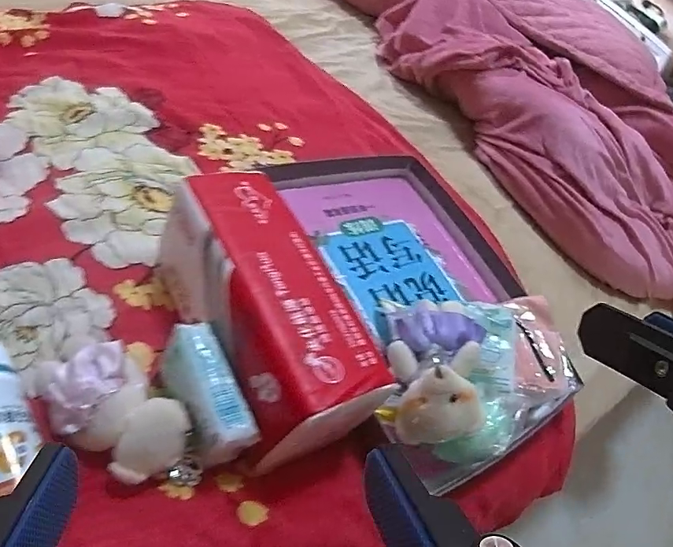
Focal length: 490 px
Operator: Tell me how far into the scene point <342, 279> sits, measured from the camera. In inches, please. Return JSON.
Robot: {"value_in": 16.3}
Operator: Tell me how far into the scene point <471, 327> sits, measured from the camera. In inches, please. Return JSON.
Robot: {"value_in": 13.1}
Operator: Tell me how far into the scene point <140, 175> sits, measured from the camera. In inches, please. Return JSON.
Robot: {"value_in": 15.9}
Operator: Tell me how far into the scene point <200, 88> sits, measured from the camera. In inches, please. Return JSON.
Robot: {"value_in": 21.1}
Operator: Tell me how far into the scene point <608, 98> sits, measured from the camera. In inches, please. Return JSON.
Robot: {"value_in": 29.4}
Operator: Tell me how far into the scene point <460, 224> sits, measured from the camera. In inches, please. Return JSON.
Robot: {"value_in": 19.8}
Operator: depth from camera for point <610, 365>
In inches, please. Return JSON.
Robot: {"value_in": 5.8}
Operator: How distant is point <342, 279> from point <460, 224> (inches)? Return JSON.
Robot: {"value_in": 6.6}
